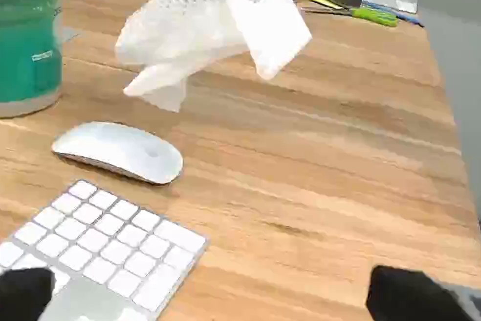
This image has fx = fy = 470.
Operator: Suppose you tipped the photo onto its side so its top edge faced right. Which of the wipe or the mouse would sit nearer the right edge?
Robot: The wipe
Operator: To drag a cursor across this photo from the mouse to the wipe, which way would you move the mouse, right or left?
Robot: Right
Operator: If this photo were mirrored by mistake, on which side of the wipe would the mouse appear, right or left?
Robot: Right
